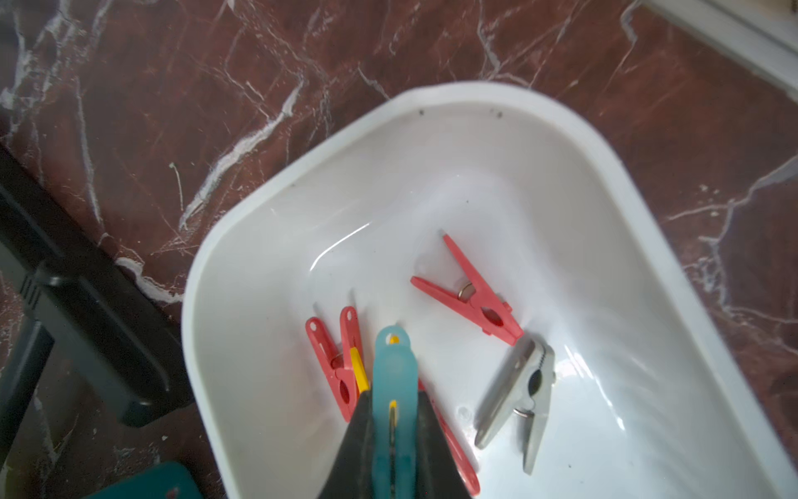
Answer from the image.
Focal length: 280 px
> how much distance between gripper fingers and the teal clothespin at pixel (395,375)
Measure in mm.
Estimated at 22mm.
